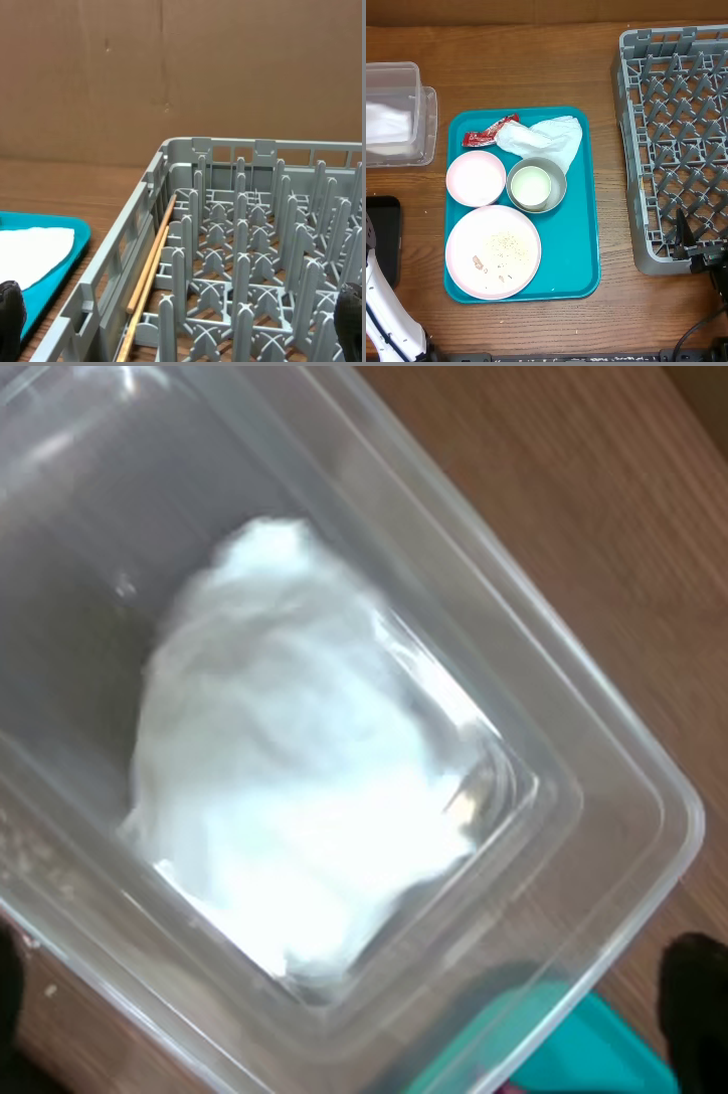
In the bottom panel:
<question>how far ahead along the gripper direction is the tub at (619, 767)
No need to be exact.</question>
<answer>6 in in the pointing direction.</answer>
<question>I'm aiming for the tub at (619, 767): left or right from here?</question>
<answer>From what I can see, right.</answer>
